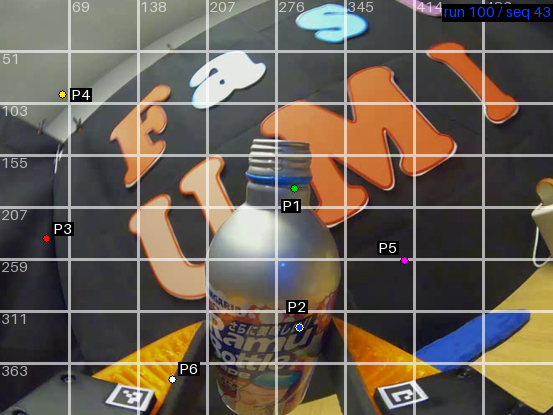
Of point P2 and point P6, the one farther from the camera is point P2.
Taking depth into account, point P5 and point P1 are 18 inches apart.
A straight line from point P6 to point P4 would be 67 inches long.
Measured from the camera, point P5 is 18 inches away.
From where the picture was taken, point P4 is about 40 inches away.
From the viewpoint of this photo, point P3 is 24 inches away.
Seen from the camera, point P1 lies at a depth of 4 inches.
